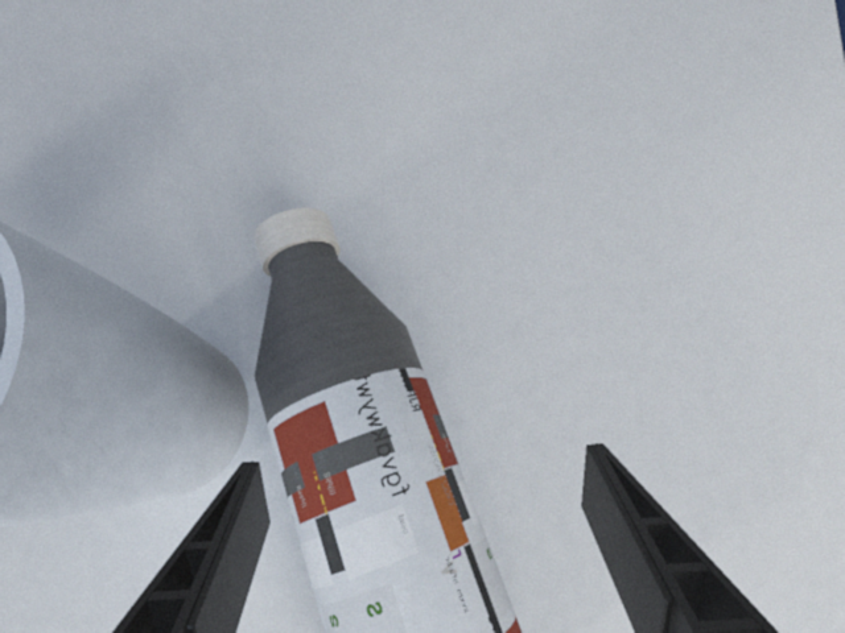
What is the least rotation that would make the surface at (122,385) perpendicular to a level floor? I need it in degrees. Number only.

1

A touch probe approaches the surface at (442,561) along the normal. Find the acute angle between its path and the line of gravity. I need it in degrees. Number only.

32

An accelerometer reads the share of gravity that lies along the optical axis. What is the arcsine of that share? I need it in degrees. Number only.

73

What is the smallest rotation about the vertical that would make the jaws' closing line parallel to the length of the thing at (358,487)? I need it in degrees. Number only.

73

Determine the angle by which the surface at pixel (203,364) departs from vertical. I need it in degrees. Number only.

3

